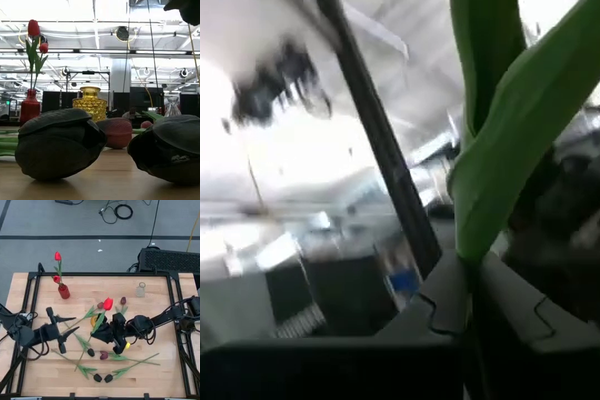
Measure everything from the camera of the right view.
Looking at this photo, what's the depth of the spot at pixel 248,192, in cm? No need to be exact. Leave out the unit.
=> 401
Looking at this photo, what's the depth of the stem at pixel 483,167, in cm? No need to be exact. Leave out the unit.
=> 9
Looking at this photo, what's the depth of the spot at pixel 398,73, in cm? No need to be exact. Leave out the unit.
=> 330
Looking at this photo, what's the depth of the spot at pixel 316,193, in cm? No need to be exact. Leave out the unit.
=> 466
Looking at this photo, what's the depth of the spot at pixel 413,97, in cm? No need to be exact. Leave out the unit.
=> 370
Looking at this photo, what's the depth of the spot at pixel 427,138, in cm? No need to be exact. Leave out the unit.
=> 447
